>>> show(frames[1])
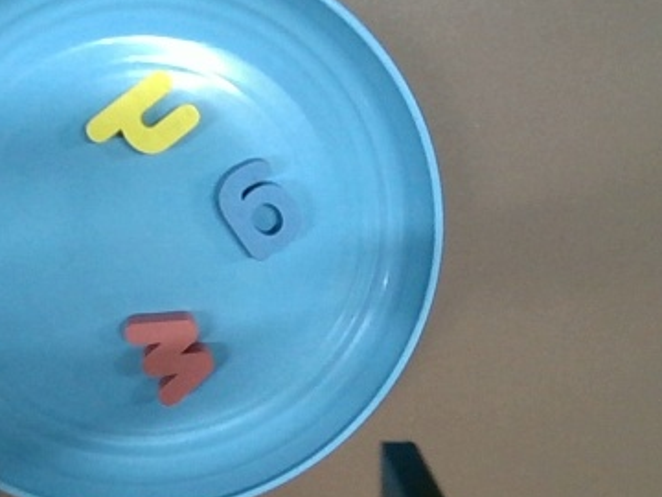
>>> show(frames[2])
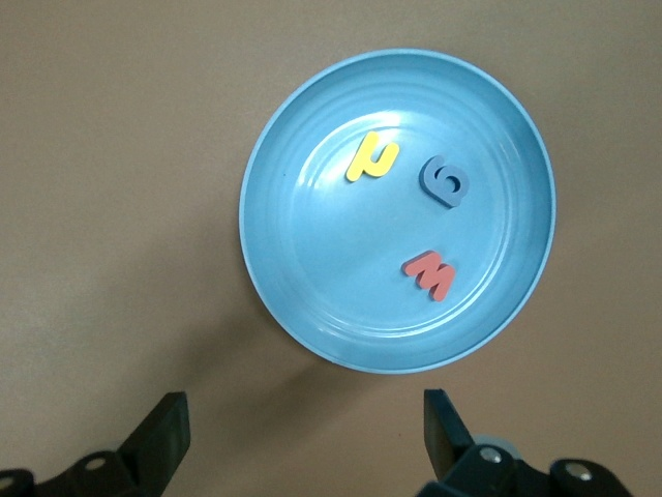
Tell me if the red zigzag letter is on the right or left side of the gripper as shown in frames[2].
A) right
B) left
A)
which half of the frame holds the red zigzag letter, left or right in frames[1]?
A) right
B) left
B)
